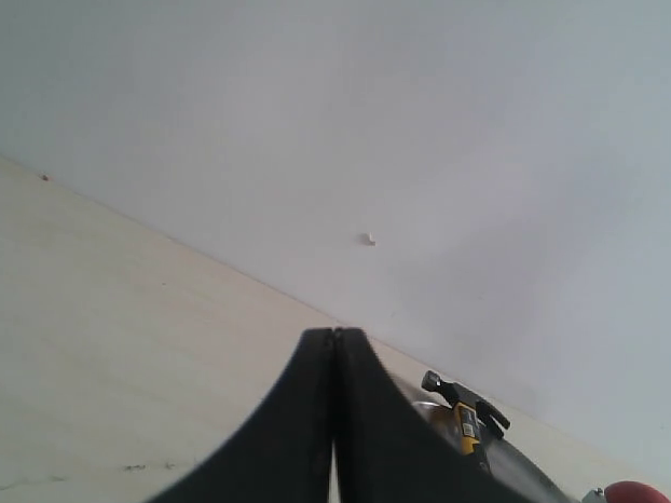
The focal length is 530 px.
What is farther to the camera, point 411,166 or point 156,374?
point 411,166

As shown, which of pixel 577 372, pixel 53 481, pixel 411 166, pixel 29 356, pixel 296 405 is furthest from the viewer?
pixel 577 372

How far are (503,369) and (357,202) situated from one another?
0.326m

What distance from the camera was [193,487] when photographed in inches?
2.48

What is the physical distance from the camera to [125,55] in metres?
0.594

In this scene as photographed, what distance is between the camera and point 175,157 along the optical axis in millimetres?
644

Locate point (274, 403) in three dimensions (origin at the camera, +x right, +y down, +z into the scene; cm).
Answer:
(-1.0, 2.4, 8.5)

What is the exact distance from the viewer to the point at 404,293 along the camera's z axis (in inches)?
28.30

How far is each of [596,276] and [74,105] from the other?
680 millimetres

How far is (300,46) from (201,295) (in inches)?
11.99

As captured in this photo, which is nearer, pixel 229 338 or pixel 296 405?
pixel 296 405

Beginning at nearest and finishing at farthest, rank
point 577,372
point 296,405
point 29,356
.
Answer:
point 296,405 → point 29,356 → point 577,372

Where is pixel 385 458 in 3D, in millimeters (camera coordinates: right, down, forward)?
(6, 27, 70)

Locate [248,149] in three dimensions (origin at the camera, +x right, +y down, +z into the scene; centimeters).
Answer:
(-10.5, -12.4, 63.7)

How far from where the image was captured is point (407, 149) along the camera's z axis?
2.074 feet

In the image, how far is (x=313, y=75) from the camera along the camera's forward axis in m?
0.598

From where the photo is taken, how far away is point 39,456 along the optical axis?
1.139ft

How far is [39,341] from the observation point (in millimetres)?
429

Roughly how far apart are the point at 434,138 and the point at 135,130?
0.357 metres

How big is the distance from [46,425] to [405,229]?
0.445 metres

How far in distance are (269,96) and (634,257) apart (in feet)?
1.641

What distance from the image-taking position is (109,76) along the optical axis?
1.983 feet

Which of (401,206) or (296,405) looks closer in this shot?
(296,405)
